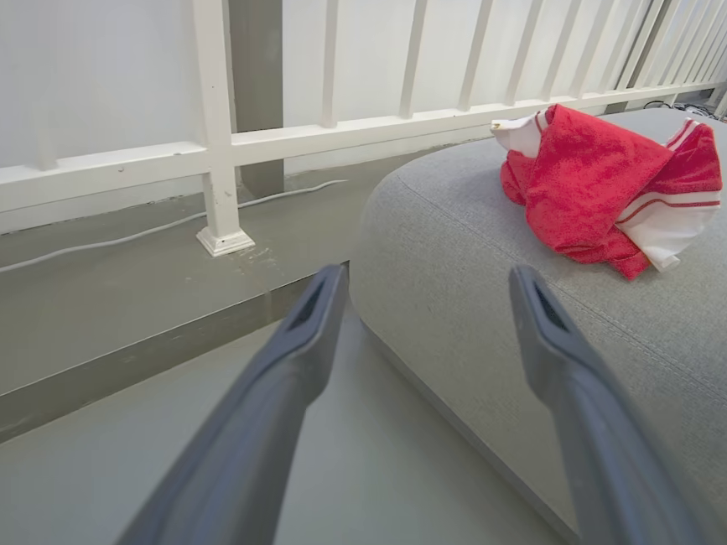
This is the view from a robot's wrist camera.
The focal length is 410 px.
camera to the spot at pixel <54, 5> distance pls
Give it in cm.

62.3 cm.

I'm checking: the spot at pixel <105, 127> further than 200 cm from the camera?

No.

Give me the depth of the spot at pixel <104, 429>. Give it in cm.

55.3 cm.

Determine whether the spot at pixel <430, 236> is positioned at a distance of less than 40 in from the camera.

Yes.

